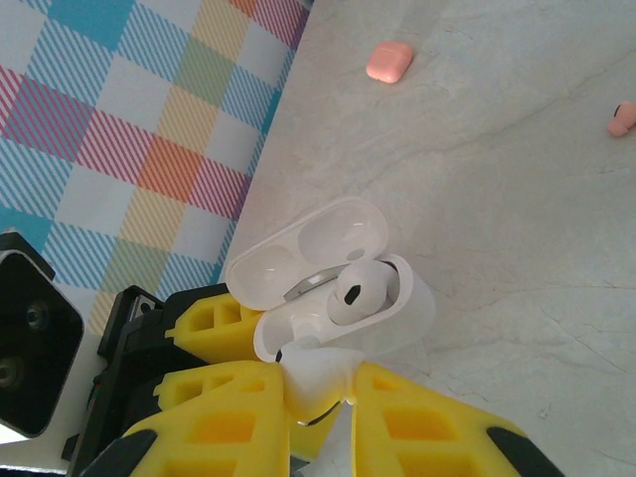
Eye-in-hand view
* **offset from gripper axis to the pink earbud:** Right: 203 mm / up: 31 mm.
* **fingertip offset to the white charging case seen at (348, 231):** Right: 9 mm / up: 22 mm / forward: 42 mm.
* **the pink earbud forward distance from tips along the tool axis:** 199 mm.
